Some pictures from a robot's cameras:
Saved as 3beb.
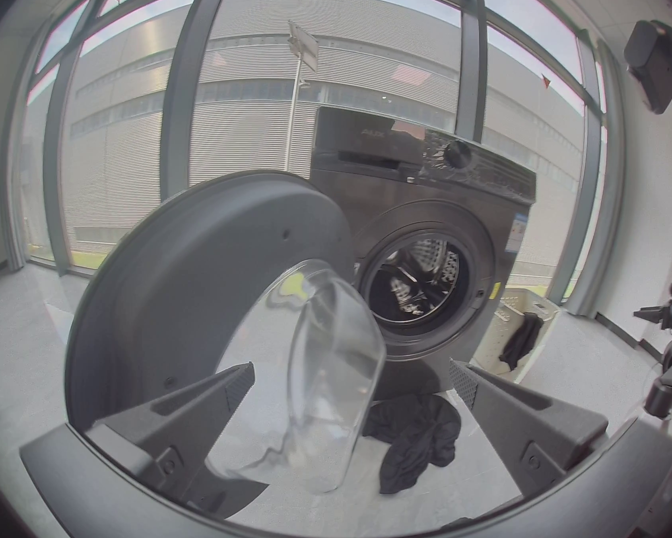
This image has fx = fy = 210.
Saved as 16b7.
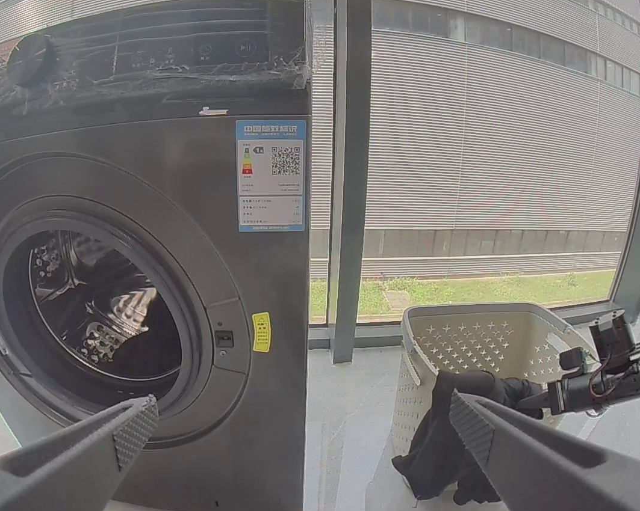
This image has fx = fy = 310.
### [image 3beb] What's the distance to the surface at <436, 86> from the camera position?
777 mm

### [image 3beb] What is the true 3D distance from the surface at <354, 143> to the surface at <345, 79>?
774 mm

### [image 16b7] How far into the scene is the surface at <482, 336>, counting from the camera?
718 mm

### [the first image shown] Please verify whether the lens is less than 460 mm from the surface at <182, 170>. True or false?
false

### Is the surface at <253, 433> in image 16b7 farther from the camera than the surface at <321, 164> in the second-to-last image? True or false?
true

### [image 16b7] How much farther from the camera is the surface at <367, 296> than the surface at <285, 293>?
779 mm

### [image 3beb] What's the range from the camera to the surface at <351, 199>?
388 mm

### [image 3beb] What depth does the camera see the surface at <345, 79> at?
750 mm

